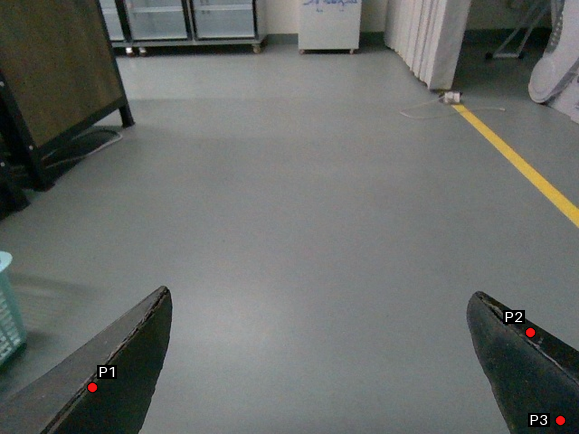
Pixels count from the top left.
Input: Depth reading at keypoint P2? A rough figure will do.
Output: 3 inches
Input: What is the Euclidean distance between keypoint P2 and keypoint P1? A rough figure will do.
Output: 4 inches
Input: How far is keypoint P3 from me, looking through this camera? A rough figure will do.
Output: 3 inches
